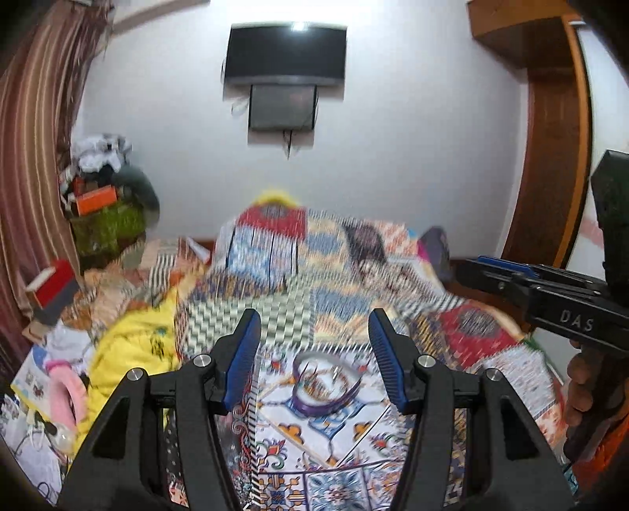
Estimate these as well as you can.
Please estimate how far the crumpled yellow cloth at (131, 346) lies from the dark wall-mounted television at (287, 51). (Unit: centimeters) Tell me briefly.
About 155.8 centimeters.

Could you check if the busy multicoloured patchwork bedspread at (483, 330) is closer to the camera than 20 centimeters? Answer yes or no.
no

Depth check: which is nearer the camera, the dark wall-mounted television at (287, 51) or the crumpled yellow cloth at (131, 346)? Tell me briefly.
The crumpled yellow cloth is closest.

